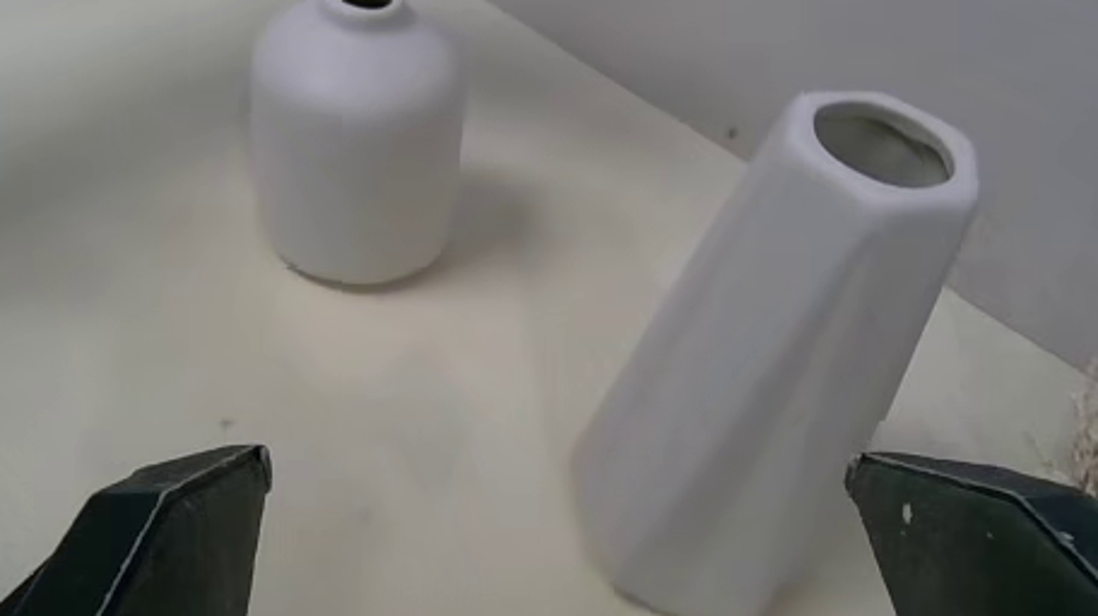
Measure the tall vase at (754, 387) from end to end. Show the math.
Actual size ≈ 15.1 cm
Endpoints: (639, 599), (908, 107)
Size in pixels = √((908 − 639)² + (599 − 107)²) = 561 px
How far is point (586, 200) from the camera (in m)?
0.406
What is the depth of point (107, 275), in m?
0.336
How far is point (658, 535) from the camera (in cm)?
26.5
